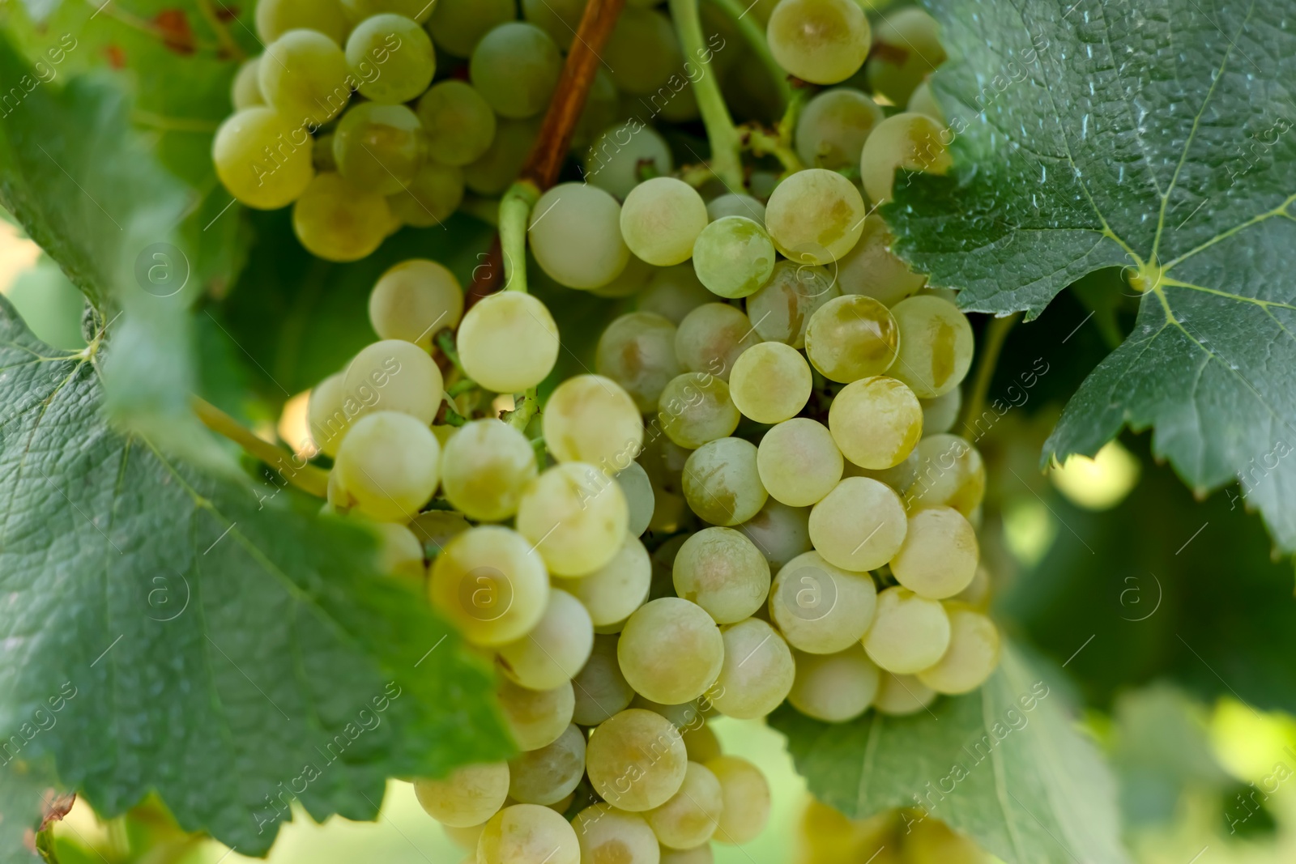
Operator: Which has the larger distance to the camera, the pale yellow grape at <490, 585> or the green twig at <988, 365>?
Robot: the green twig
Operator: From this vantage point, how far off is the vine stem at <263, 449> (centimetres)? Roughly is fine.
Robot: 20 cm
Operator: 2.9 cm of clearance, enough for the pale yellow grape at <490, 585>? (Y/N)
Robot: Y
